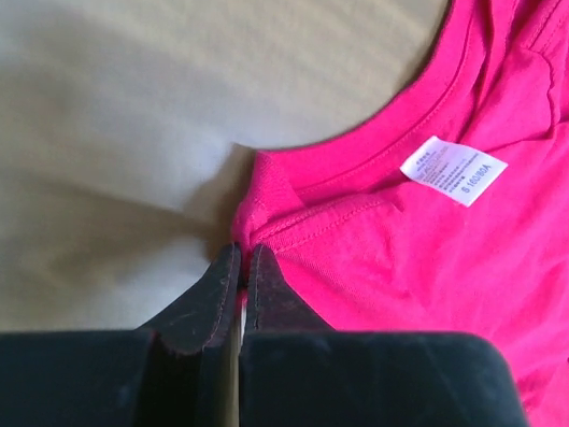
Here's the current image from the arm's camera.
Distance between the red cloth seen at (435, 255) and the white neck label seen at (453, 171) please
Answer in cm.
About 4.2cm
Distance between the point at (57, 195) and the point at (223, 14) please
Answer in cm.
About 8.2cm
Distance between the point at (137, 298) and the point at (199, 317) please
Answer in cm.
About 7.8cm
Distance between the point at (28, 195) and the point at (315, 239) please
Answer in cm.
About 10.4cm
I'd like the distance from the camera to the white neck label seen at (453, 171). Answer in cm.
About 19.5cm
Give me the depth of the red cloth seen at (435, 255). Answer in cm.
About 21.0cm
